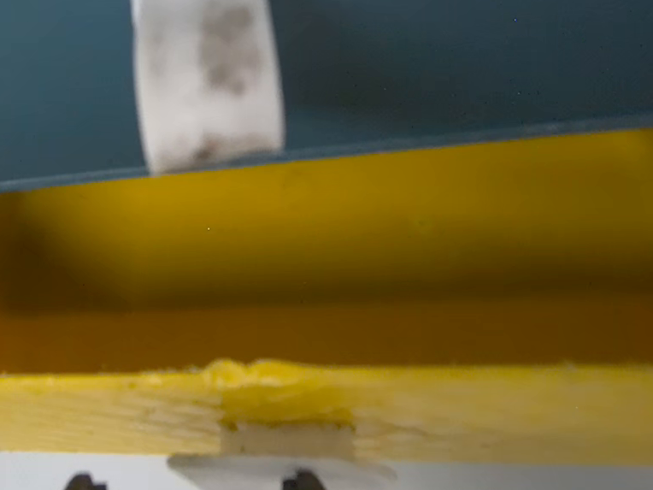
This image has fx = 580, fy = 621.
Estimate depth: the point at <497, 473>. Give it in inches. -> 8.4
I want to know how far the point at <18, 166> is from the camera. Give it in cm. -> 8.2
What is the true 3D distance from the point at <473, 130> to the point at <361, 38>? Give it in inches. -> 0.9
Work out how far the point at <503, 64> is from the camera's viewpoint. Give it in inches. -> 2.9
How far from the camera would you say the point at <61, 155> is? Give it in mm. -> 80
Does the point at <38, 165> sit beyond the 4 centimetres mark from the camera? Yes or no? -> yes
